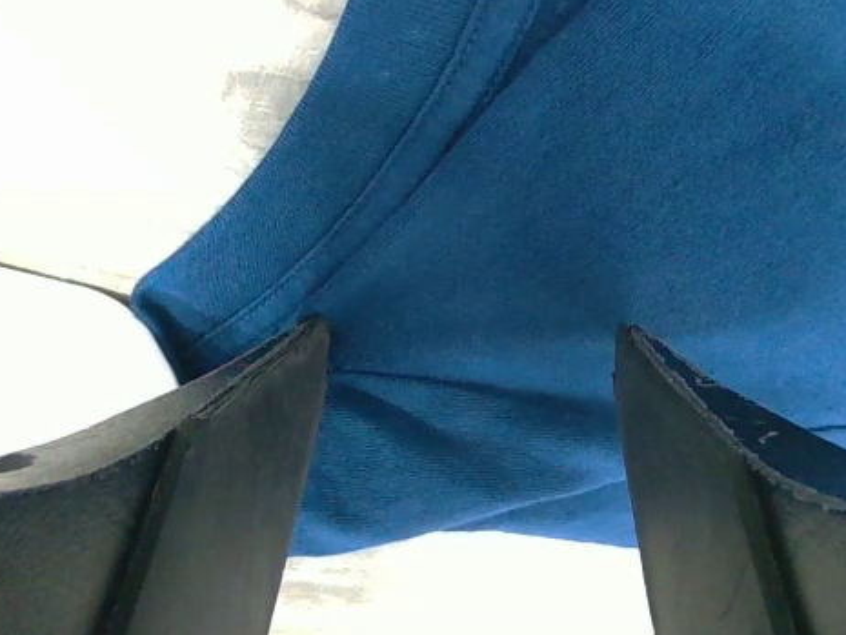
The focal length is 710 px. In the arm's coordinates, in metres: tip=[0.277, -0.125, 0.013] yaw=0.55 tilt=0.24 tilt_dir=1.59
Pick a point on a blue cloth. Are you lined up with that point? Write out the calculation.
Blue cloth: at (712, 79)
Going straight down, the gripper lands at: (464, 326)
Gap right in the picture ~ 0.042 m
Gap up in the picture ~ 0.055 m
Picture right, in the arm's axes = (cos(yaw), sin(yaw)) = (cos(0.55), sin(0.55)) = (0.853, 0.523)
Picture up, in the arm's axes = (-sin(yaw), cos(yaw)) = (-0.523, 0.853)
Move = gap right * picture right + gap up * picture up = 0.042 * (0.853, 0.523) + 0.055 * (-0.523, 0.853) = (0.007, 0.069) m
New position = tip + move = (0.277, -0.125) + (0.007, 0.069) = (0.284, -0.056) m
Length of the move = sqrt(0.007**2 + 0.069**2) = 0.069 m
Lined up (within 0.02 m)? 0.069 >= 0.02, so no
